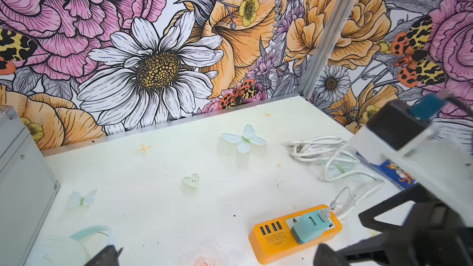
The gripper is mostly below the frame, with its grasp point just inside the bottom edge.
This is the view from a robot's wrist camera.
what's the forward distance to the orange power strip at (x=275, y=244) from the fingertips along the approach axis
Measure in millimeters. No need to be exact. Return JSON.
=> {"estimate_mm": 151}
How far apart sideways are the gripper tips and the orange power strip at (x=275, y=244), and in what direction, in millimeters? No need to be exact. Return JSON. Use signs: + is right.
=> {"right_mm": 89}
